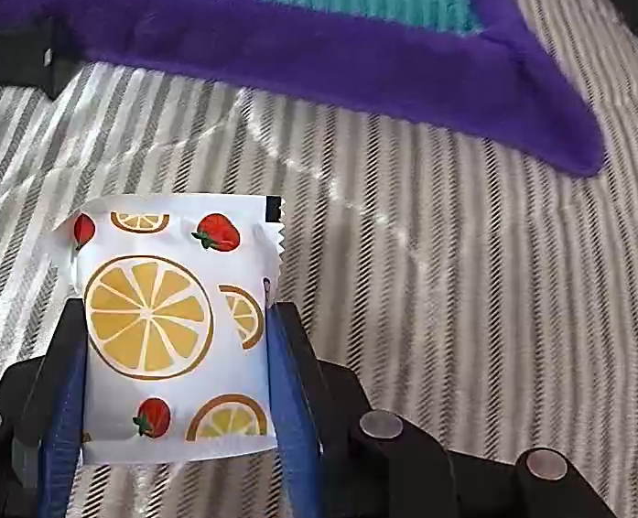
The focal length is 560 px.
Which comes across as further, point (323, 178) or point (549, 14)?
point (549, 14)

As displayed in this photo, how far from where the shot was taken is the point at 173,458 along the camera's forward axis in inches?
4.23

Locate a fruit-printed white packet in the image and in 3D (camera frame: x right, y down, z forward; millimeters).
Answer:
(170, 329), at (-30, 15, 111)

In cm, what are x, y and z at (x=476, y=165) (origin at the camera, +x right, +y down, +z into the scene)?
(6.1, -3.3, 20.6)

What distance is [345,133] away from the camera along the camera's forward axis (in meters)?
0.201

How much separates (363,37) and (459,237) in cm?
7.5

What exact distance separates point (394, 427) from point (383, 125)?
14.2 cm

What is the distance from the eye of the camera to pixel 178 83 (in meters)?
0.197

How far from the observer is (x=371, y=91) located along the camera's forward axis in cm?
19.8

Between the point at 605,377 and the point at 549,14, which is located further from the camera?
the point at 549,14

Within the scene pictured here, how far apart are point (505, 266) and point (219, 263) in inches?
4.42

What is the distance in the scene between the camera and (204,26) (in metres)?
0.178

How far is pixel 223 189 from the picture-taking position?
18.3 cm

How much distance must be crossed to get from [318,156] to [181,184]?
0.160 ft

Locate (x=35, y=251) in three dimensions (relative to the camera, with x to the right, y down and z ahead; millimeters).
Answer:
(-88, -1, 160)

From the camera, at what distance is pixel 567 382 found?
177mm

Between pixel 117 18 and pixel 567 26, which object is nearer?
pixel 117 18

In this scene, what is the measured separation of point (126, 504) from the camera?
5.35 inches

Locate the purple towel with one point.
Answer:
(262, 46)
